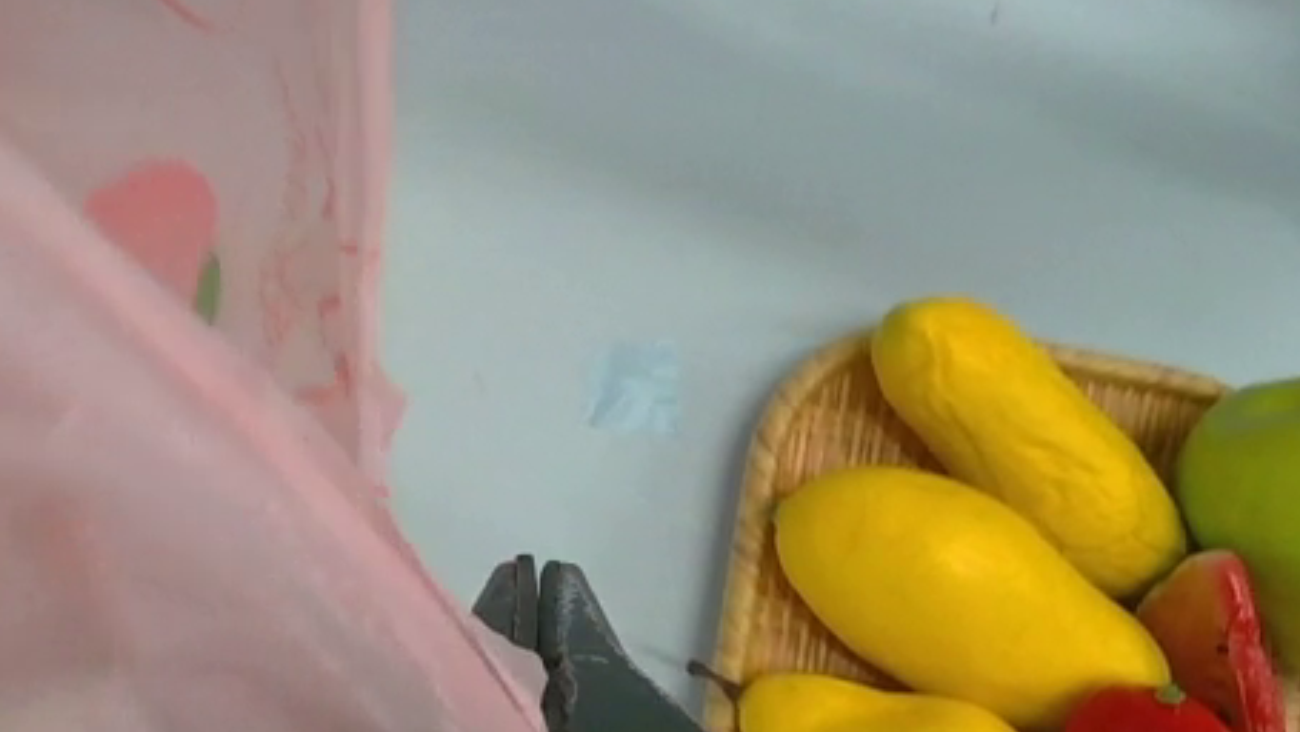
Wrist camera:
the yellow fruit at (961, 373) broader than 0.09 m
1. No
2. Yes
1

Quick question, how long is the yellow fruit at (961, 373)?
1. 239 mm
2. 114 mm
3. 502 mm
2

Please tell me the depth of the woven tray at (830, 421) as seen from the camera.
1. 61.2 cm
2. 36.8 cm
2

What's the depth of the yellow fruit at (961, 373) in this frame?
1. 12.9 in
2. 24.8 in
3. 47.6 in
1

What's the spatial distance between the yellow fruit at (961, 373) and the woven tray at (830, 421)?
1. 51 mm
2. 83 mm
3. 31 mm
1

